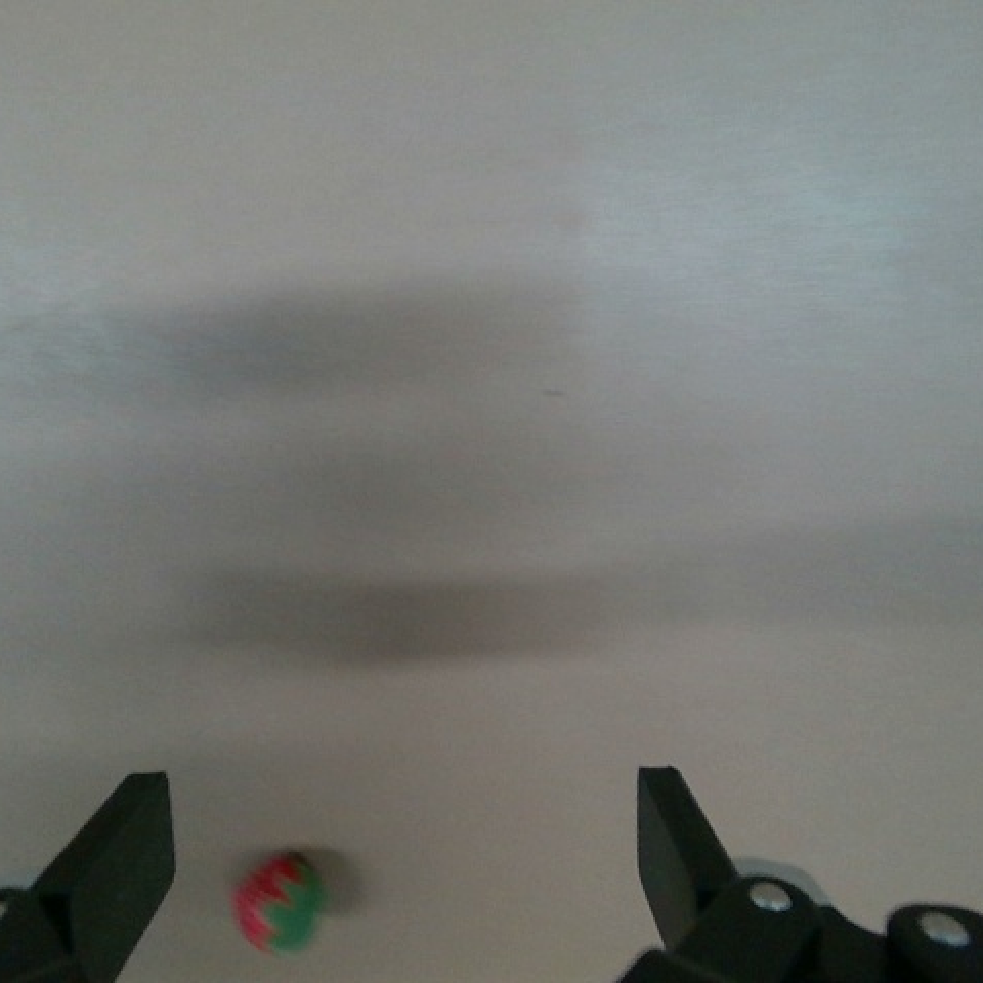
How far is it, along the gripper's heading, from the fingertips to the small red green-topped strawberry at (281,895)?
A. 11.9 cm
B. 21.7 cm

A

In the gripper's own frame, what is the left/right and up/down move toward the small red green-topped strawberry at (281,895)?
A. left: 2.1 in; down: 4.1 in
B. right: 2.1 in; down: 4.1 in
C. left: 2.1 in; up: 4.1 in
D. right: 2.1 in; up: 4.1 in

A

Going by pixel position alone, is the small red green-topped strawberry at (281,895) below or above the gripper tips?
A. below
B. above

A

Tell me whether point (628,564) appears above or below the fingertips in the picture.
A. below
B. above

B

